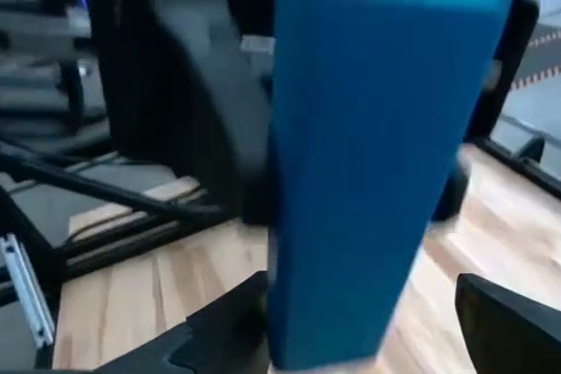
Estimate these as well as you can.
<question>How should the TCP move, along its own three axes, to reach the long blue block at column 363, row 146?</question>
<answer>left: 0.6 cm, up: 4.6 cm, back: 3.8 cm</answer>
